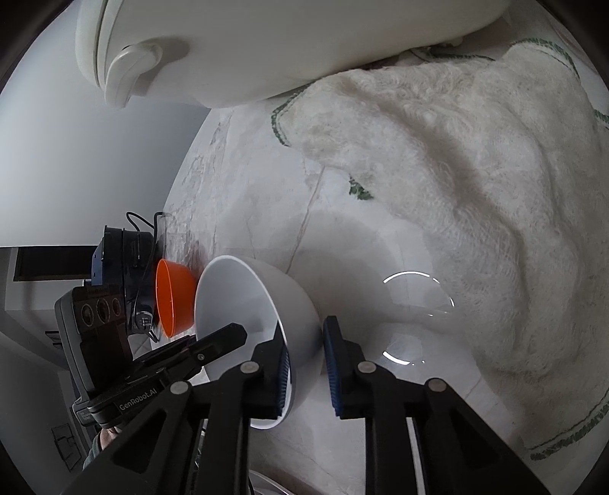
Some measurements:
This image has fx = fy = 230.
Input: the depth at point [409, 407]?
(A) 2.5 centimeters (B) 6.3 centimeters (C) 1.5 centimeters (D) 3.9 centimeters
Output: B
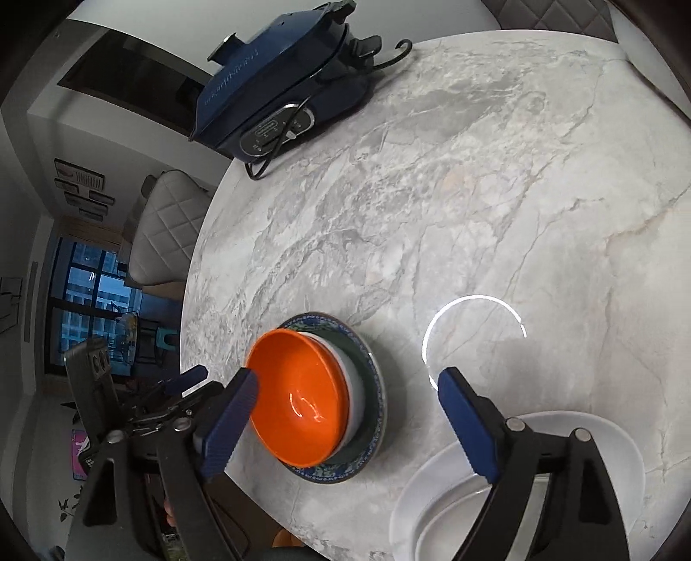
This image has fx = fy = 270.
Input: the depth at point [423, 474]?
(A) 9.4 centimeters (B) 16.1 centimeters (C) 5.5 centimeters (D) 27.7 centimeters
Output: B
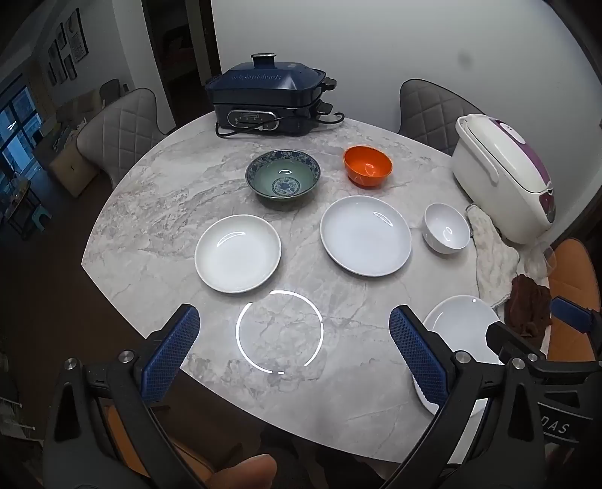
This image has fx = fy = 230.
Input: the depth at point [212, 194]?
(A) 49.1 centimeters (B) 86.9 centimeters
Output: A
